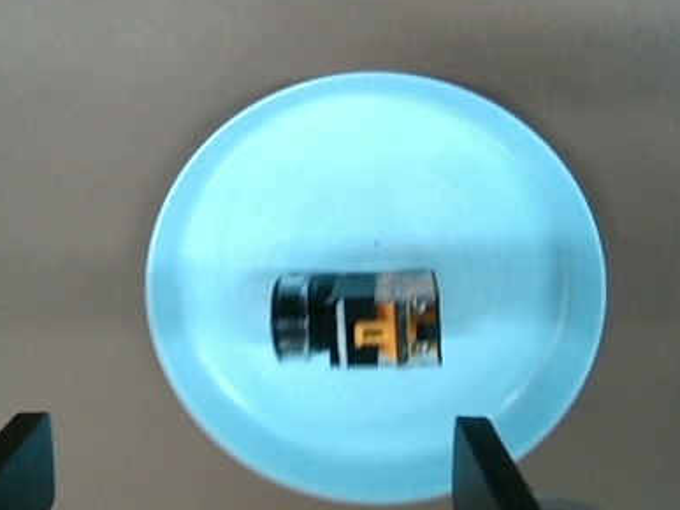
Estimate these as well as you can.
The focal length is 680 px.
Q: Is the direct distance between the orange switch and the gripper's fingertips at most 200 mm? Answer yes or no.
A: yes
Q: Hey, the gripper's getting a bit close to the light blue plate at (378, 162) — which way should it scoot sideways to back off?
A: left
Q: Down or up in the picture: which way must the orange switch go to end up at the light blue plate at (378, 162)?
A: up
